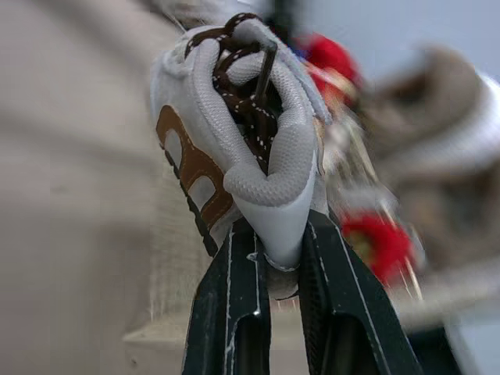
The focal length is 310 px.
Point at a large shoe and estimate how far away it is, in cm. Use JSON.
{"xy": [237, 167], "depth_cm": 7.6}
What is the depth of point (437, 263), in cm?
22.8
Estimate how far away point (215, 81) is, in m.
0.09
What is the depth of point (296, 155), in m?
0.07
